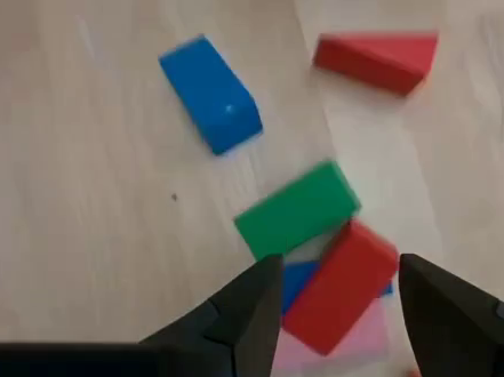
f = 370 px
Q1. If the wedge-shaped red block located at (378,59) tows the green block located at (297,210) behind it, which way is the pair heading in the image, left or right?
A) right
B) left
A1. A)

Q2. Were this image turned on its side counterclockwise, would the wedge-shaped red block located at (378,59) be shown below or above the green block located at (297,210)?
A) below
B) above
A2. B)

